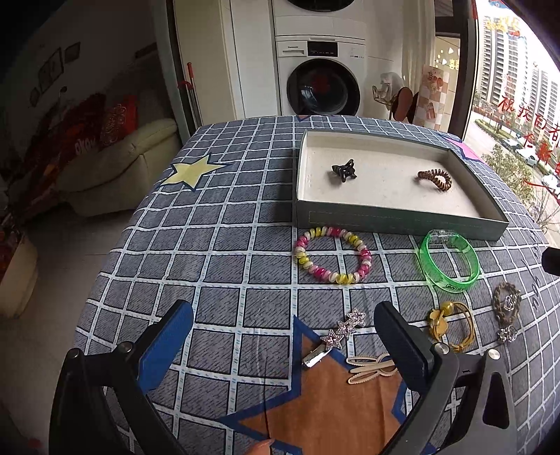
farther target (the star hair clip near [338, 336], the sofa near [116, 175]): The sofa.
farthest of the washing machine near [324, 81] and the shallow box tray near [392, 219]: The washing machine.
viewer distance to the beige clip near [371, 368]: 12.6 cm.
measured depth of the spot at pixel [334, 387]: 12.2 cm.
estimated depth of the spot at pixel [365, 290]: 17.0 cm.
